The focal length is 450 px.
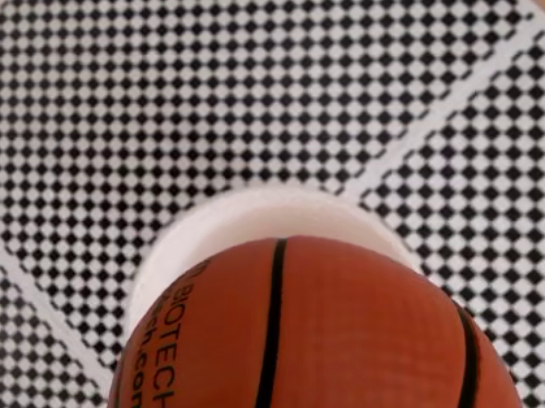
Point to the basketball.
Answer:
(329, 382)

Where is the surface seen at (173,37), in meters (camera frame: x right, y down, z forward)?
(-0.049, -0.083, 0.221)

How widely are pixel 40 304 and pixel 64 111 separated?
102 millimetres

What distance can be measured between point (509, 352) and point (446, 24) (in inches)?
5.85

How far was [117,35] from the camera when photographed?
0.731 ft

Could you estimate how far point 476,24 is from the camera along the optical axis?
21.4cm

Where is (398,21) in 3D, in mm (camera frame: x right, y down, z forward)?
(57, -84, 216)

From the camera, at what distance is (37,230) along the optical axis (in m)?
0.225

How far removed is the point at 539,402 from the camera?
20.9cm

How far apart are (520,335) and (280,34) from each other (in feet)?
0.570

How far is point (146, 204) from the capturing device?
0.221m

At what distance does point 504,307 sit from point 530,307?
0.011 meters

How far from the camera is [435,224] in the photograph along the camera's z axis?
0.694 feet

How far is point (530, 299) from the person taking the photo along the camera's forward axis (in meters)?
0.210

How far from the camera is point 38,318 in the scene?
0.225 m
